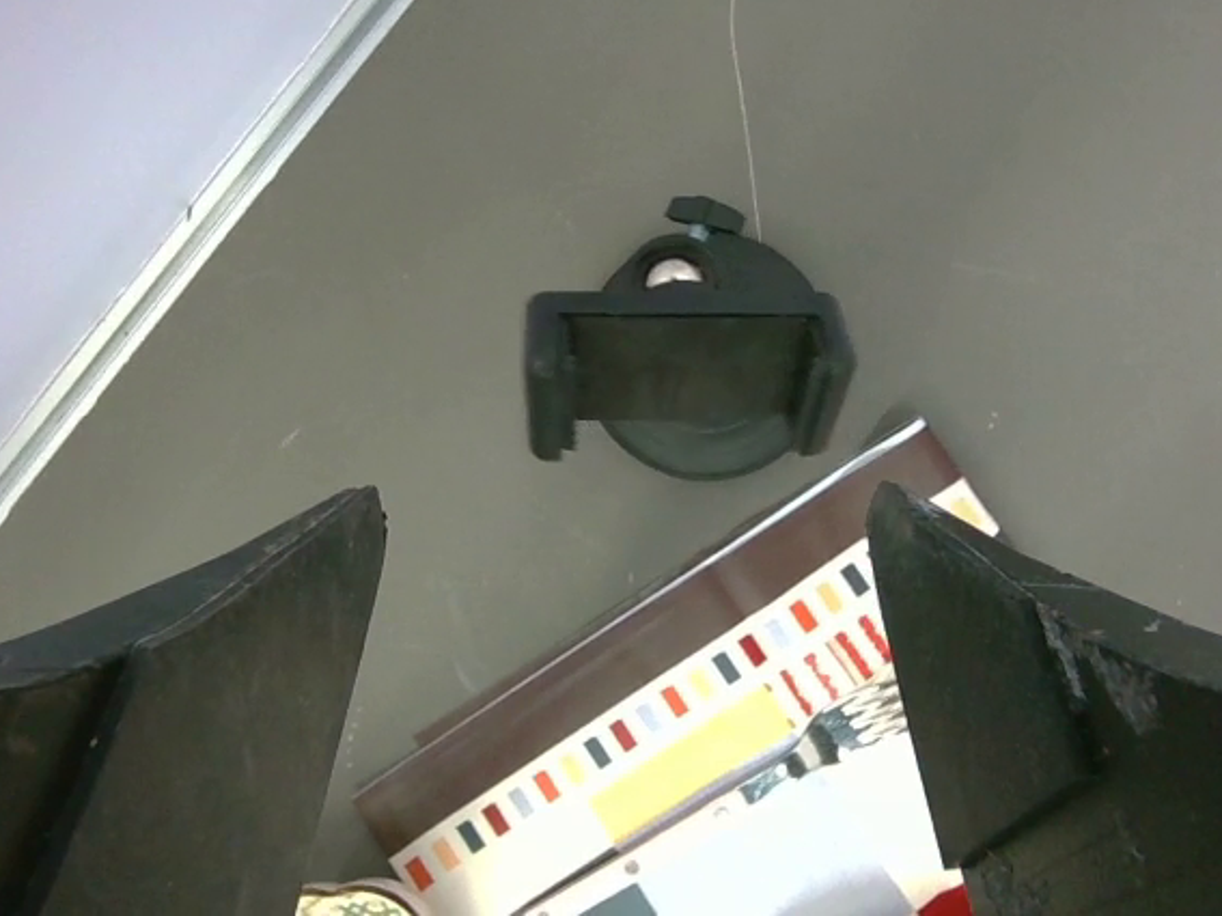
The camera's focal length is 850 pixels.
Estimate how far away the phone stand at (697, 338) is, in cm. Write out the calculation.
True size ≈ 7.2 cm
Edge pixels: (524, 338), (850, 338)
Size in pixels = 850 - 524 = 326 px
Distance from the camera = focal length * true size / size in pixels = 850 * 7.2 / 326 = 18.8 cm
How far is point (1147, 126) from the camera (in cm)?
37.8
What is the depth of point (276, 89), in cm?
43.8
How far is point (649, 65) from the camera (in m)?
0.40
